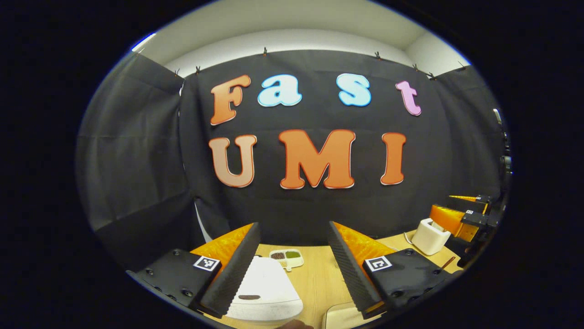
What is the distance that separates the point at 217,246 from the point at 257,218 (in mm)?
782

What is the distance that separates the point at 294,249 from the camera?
2.306 feet

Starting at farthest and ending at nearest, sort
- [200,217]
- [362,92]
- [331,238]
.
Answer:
1. [200,217]
2. [362,92]
3. [331,238]

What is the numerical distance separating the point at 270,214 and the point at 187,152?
0.747m

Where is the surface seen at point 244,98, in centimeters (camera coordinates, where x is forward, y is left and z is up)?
(73.0, 28.3, 45.8)

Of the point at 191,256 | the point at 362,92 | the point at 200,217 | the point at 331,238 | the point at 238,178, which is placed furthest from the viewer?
the point at 200,217

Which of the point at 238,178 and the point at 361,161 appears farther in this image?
the point at 238,178

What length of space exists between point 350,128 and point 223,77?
90.4cm

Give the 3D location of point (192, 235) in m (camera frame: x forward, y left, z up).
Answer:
(0.782, 0.748, -0.576)

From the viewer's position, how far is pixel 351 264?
0.233 ft

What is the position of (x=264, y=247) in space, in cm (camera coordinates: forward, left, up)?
(72.7, 16.6, -53.3)

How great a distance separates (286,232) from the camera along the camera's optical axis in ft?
2.555

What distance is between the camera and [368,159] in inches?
24.69

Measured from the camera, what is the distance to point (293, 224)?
762 mm

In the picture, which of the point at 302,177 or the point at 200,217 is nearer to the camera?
the point at 302,177

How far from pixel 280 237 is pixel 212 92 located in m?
1.176

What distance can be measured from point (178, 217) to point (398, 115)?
1451mm

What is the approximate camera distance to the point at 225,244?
9.5cm

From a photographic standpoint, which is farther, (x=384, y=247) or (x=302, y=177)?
(x=302, y=177)

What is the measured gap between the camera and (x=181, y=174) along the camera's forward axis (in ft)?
2.599

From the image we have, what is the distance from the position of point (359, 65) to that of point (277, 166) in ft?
2.688

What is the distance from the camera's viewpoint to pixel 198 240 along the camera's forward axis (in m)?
0.837

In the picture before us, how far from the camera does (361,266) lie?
6.4 cm
